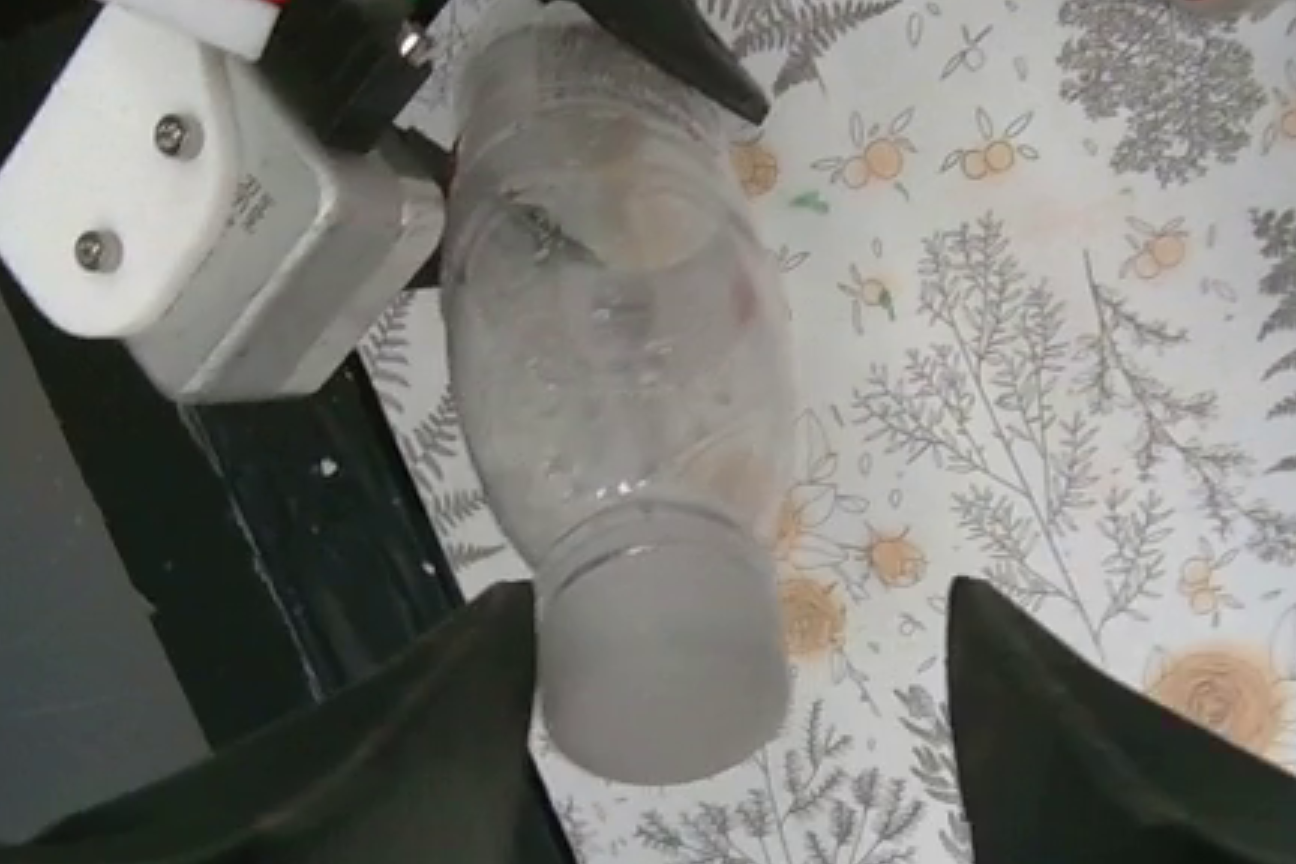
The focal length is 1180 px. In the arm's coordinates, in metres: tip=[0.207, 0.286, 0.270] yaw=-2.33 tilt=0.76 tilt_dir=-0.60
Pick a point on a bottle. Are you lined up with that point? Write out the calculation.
Bottle: at (610, 283)
Where the gripper would land, going straight down: (743, 605)
Error right in the image: about -0.028 m
Error up in the image: about 0.041 m
Image right, in the arm's axes = (cos(yaw), sin(yaw)) = (cos(-2.33), sin(-2.33)) = (-0.688, -0.725)
Image up, in the arm's axes = (-sin(yaw), cos(yaw)) = (0.725, -0.688)
Move = error right * image right + error up * image up = -0.028 * (-0.688, -0.725) + 0.041 * (0.725, -0.688) = (0.049, -0.008) m
New position = tip + move = (0.207, 0.286) + (0.049, -0.008) = (0.256, 0.278) m
Distance to move = sqrt(0.049^2 + (-0.008)^2) = 0.050 m
Lined up (within 0.02 m)? 0.050 >= 0.02, so no
